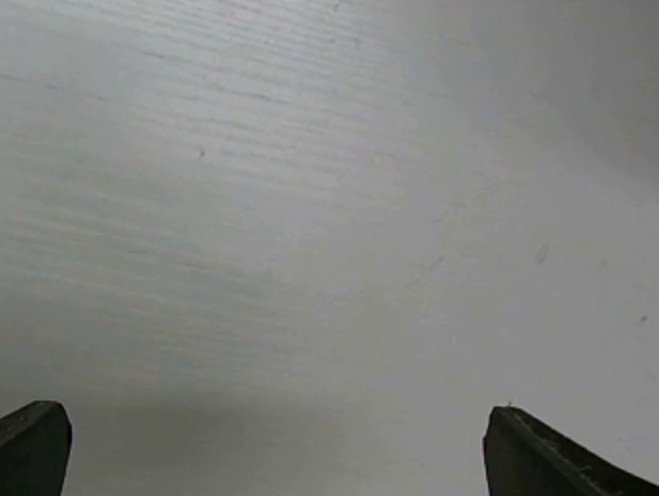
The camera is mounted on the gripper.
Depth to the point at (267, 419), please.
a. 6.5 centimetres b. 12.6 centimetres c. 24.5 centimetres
c

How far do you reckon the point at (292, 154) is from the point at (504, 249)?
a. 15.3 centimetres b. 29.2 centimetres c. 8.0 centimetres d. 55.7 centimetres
c

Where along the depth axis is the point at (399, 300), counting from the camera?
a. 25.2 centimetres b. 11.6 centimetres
a

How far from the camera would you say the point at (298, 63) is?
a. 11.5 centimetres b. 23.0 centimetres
b

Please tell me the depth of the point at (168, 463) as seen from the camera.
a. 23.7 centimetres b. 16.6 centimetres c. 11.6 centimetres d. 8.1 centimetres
a

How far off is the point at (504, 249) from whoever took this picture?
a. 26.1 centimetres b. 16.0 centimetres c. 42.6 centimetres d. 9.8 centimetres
a

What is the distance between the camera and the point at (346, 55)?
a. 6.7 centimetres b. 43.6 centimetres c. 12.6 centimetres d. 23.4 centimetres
d

